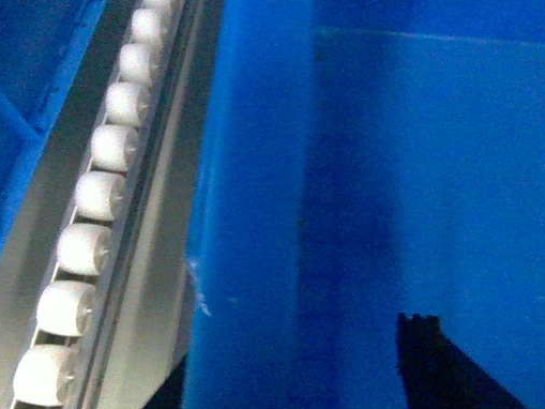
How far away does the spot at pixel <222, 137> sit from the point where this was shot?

7.3 centimeters

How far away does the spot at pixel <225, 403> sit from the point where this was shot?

6.1 centimeters

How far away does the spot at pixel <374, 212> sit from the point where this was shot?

23.9 centimeters

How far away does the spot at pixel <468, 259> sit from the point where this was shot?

23.1 centimeters

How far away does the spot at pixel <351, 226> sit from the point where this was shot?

23.6 centimeters

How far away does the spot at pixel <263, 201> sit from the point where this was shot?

7.0 centimeters

